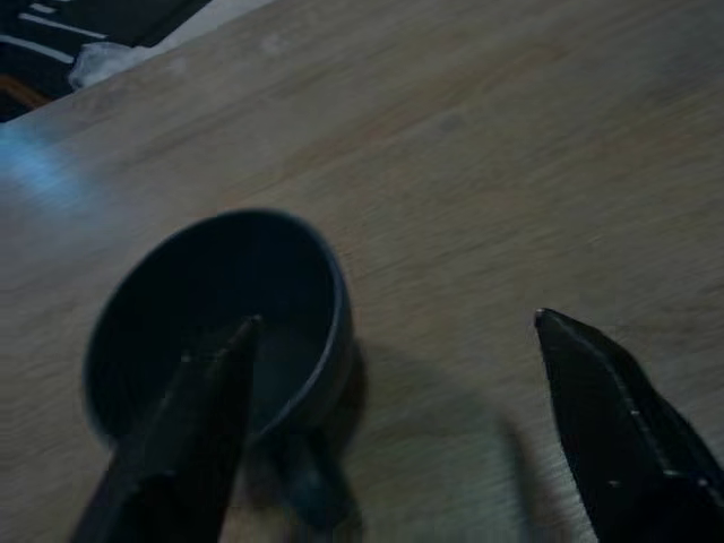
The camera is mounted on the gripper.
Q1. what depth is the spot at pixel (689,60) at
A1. Approximately 22.3 cm

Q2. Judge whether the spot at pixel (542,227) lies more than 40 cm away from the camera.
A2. No

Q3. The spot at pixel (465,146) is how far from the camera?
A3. Approximately 23.3 cm

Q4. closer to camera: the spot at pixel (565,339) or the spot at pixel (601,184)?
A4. The spot at pixel (565,339)

